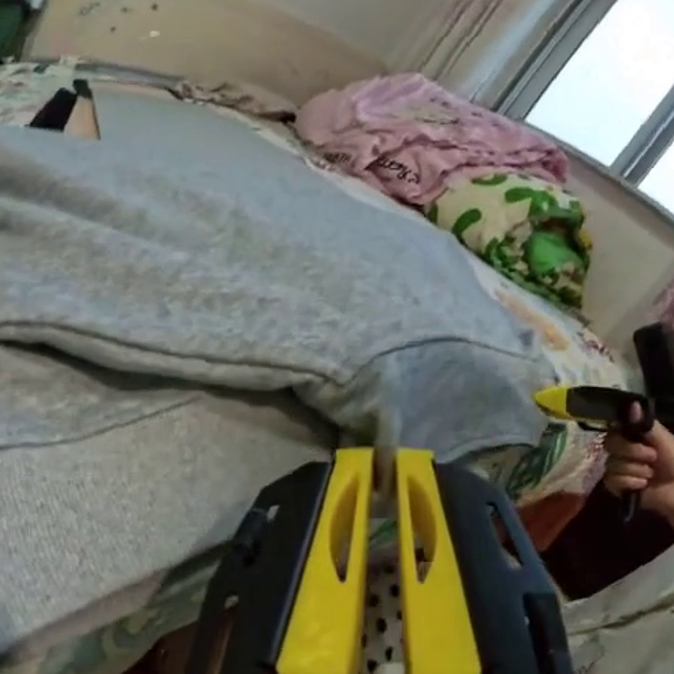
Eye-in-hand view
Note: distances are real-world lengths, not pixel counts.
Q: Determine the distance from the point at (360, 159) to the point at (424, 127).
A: Around 0.38 m.
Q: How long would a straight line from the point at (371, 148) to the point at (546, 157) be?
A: My estimate is 0.93 m.
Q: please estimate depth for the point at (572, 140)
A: Depth: 2.41 m.
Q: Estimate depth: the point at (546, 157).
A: 1.77 m, roughly.
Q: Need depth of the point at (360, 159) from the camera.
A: I'd estimate 1.63 m.
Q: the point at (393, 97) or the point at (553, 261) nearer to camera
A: Should be the point at (553, 261).
